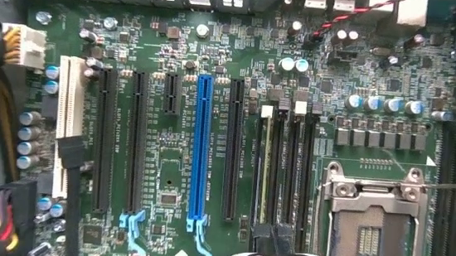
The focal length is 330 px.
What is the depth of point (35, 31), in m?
0.194
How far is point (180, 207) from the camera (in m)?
0.214
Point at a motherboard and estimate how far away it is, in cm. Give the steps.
Position in the image: (223, 124)
Endpoints: (20, 157), (441, 178)
Size in the image = sqrt((441 - 20)**2 + (178 - 157)**2) = 422 px
Real size ~ 27.4 cm
Distance = focal length * real size / size in the image = 330 * 27.4 / 422 = 21.4 cm
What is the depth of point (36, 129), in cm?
20.5
